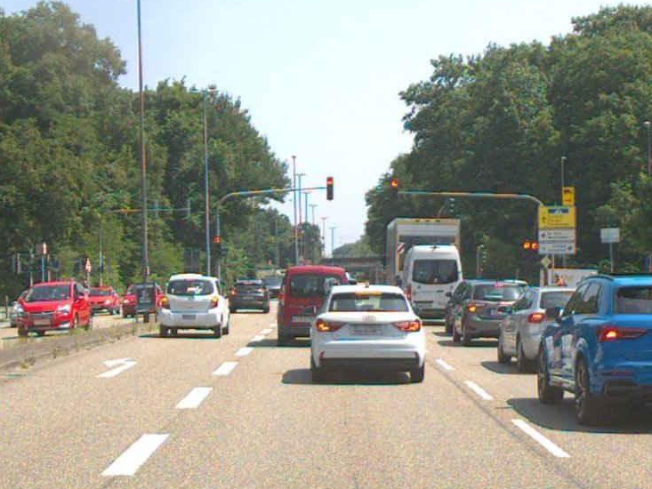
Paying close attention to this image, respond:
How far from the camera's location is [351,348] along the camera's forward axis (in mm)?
20976

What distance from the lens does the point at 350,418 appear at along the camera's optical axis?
53.2 ft

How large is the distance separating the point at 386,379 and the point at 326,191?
53866mm

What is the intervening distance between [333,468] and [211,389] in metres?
8.57

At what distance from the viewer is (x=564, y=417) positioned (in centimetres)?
1640

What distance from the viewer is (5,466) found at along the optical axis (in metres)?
11.9

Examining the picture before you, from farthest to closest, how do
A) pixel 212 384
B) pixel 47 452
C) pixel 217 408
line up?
pixel 212 384 → pixel 217 408 → pixel 47 452

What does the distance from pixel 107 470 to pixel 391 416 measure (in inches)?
215

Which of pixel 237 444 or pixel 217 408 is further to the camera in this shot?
pixel 217 408

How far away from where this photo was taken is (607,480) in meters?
11.1

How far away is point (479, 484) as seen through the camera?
10.9 m

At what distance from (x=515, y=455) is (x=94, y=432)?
4.39 meters

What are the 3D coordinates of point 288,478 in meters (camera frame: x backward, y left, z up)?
(-11.05, 0.29, -1.73)

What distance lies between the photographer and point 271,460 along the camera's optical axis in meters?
12.4

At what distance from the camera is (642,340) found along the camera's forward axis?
14.8 metres

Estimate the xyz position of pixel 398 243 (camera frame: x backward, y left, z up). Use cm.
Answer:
(-5717, -288, 5)

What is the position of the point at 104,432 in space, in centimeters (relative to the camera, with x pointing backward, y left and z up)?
(-1454, 225, -182)

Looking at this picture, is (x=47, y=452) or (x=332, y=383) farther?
(x=332, y=383)

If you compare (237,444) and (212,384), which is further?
(212,384)

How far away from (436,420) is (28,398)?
5495mm

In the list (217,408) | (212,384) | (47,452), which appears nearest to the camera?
(47,452)

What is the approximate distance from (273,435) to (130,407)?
137 inches

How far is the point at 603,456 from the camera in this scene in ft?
41.9
